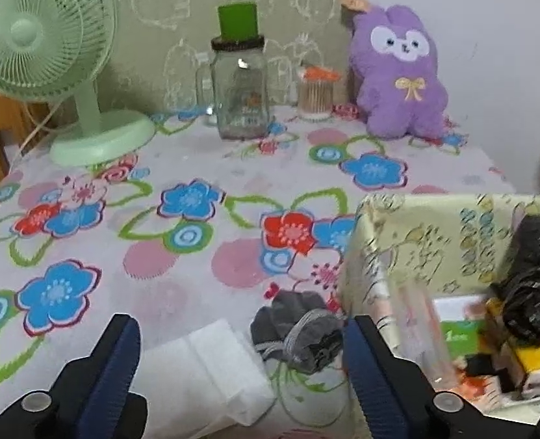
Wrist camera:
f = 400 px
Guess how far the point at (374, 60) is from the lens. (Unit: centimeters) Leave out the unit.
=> 52.5
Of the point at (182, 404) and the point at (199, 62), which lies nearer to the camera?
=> point at (182, 404)
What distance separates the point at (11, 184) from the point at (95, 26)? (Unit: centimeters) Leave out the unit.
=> 26.5
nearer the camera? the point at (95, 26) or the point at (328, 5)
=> point at (95, 26)
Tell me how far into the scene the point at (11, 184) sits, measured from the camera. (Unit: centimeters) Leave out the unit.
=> 49.3
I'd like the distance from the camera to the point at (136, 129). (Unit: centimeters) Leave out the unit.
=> 57.0
